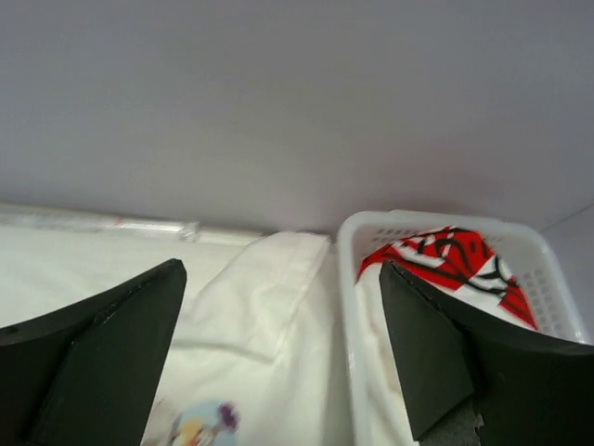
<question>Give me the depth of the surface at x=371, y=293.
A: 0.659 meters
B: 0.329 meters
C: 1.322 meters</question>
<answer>B</answer>
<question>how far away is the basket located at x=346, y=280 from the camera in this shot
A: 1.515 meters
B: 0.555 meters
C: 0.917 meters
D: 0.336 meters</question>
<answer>D</answer>
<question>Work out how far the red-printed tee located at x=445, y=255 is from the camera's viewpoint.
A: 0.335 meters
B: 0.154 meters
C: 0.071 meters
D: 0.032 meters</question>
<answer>A</answer>
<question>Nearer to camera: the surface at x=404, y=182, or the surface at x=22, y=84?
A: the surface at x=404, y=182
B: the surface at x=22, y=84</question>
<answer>B</answer>
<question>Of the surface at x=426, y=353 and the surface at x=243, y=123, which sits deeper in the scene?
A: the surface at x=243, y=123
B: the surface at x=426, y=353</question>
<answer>A</answer>
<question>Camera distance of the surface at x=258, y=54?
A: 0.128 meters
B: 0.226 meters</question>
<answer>B</answer>
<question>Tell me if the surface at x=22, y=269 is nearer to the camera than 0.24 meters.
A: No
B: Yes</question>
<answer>A</answer>
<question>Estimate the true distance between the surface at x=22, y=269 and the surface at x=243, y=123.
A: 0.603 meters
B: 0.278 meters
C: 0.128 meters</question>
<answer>B</answer>
